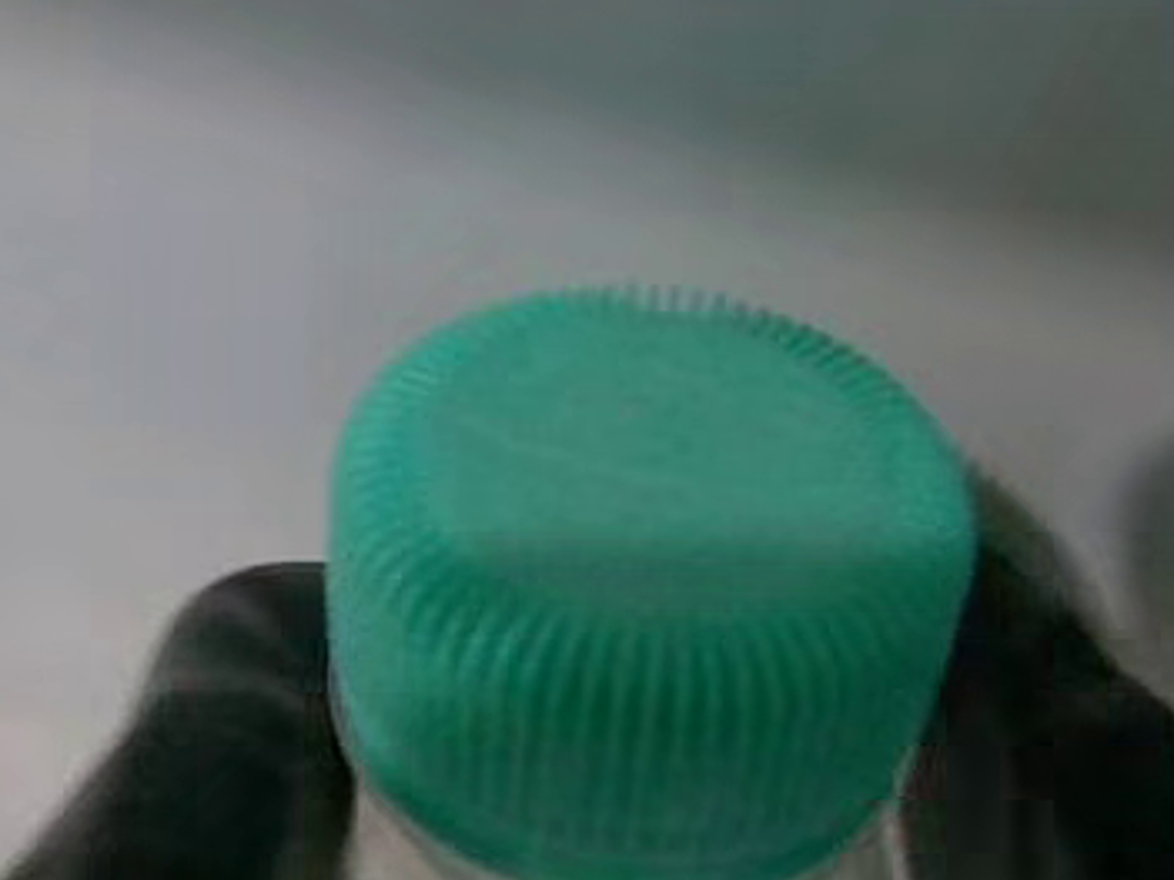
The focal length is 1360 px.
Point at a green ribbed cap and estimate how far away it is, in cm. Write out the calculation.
Position in the image: (647, 577)
Edge pixels: (329, 598), (961, 598)
Span in the image = 961 - 329 = 632 px
Actual span ≈ 3.4 cm
Depth = focal length * actual span / span in the image = 1360 * 3.4 / 632 = 7.3 cm
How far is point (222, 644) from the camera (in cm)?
8.3
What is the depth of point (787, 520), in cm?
7.1
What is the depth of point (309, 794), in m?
0.07
